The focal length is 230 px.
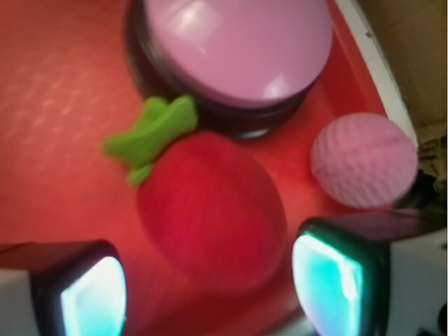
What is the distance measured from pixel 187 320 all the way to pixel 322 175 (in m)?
0.083

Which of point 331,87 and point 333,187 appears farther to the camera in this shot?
point 331,87

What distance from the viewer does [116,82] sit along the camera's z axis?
97 millimetres

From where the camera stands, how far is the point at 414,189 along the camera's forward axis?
0.132 metres

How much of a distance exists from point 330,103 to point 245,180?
0.083 metres

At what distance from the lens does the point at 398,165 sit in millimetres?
81

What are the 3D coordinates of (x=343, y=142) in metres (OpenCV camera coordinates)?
(0.051, -0.011, 0.088)

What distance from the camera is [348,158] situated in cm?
8.6

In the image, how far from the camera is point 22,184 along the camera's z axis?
0.283ft

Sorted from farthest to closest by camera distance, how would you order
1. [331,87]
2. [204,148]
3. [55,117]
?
1. [331,87]
2. [55,117]
3. [204,148]

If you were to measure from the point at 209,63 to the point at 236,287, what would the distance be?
7.1cm

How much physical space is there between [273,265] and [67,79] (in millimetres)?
107

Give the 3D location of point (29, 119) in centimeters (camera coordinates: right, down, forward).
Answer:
(-7.4, -2.1, 8.8)

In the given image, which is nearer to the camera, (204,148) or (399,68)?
(204,148)

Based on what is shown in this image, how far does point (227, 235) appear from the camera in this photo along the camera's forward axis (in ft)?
0.213

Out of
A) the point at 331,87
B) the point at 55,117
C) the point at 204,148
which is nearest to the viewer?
the point at 204,148

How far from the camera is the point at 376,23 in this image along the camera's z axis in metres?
0.139

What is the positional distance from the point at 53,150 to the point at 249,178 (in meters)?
0.079

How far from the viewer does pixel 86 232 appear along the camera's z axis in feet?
0.298

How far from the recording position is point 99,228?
92mm

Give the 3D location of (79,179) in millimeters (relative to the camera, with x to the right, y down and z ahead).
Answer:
(-54, 3, 92)

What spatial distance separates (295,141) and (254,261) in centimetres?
6.9
